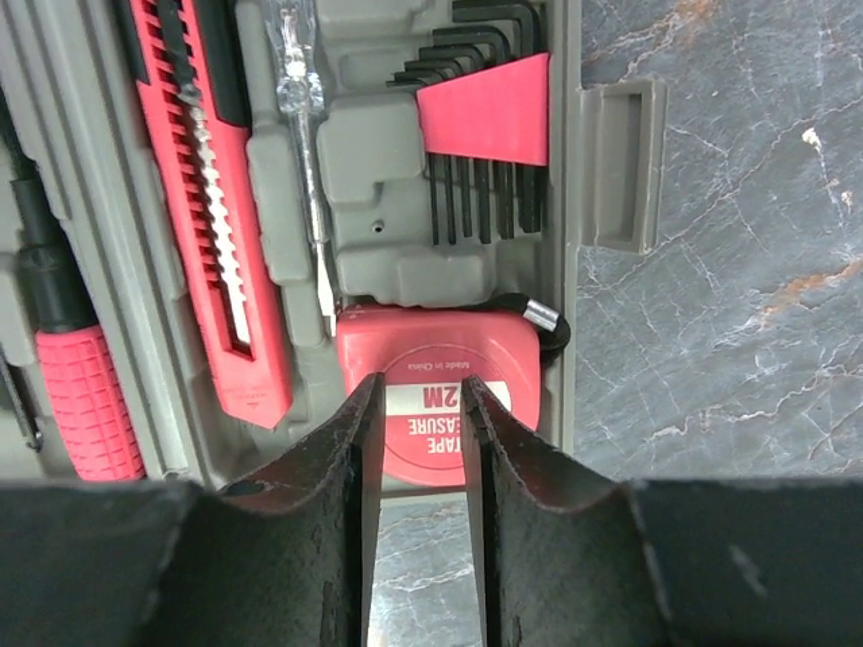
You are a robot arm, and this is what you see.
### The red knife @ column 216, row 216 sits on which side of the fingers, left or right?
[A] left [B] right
A

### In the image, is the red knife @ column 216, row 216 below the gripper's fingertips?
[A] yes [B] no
B

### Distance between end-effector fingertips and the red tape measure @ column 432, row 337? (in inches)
0.6 inches

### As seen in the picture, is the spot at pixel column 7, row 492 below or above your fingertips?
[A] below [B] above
A

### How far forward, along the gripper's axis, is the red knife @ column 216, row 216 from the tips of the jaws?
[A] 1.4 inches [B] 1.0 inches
A

